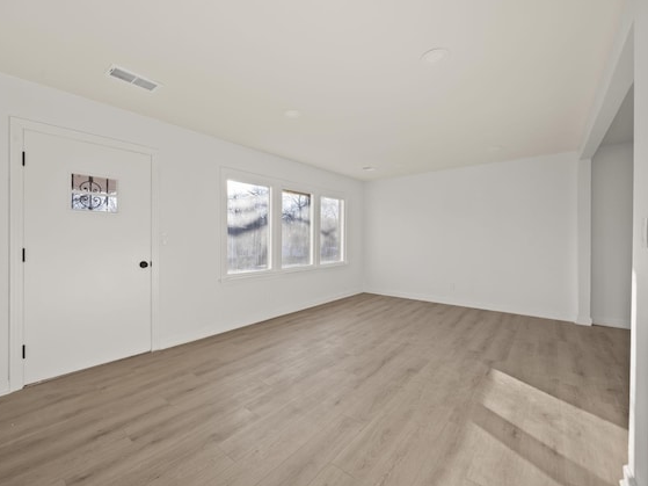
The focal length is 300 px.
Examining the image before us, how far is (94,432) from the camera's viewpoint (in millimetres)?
1920

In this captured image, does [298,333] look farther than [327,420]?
Yes

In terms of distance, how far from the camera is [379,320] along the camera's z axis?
458cm

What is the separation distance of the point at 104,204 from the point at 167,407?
206cm

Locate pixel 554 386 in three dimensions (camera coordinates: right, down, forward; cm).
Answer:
(198, 124, 260)

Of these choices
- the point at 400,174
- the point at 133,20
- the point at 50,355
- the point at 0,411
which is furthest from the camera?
the point at 400,174

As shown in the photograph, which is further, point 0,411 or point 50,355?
point 50,355

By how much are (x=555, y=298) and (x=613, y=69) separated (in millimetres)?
3809

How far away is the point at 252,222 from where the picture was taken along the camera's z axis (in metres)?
4.48

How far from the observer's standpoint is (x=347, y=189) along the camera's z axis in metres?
6.37

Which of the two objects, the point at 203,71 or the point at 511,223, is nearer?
the point at 203,71

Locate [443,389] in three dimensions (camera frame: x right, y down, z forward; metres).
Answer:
(1.01, 1.24, 2.53)

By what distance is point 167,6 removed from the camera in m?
1.68

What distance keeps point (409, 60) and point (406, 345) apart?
9.60 ft

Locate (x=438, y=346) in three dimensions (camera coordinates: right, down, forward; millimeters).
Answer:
(1357, 1222, 3536)

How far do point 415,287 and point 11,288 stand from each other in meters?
5.92

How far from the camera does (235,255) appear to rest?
4249 mm

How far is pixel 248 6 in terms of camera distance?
66.5 inches

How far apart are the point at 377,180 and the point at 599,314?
14.4 ft

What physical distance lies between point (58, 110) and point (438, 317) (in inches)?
211

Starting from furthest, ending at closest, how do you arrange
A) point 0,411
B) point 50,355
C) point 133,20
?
point 50,355, point 0,411, point 133,20

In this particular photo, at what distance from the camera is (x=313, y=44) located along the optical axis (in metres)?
2.02

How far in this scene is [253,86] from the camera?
101 inches
